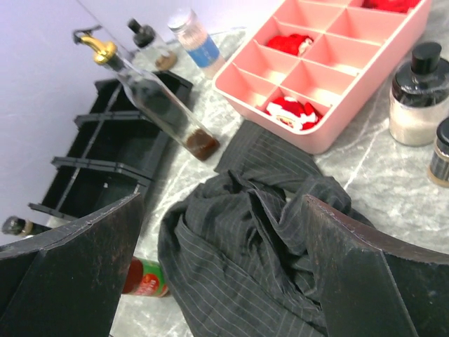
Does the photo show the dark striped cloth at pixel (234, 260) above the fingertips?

No

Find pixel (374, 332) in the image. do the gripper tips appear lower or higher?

Higher

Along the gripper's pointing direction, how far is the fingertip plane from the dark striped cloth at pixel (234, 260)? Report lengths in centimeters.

About 7.4 centimetres

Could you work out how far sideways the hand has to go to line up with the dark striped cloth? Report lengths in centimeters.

1.1 centimetres right

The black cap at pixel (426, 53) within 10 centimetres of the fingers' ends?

No

